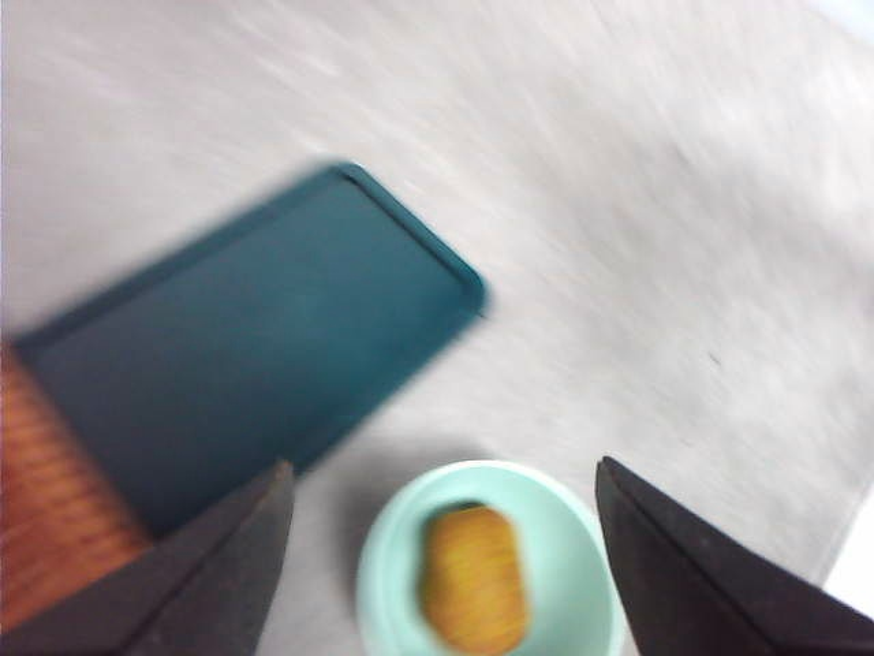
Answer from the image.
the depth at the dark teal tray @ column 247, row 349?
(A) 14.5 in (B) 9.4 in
(A)
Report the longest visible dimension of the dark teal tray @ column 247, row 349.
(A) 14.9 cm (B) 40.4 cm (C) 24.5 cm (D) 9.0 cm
(C)
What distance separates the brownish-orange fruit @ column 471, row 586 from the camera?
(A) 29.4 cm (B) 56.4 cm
(A)
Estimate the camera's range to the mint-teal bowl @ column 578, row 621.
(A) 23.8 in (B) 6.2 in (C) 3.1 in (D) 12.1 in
(D)
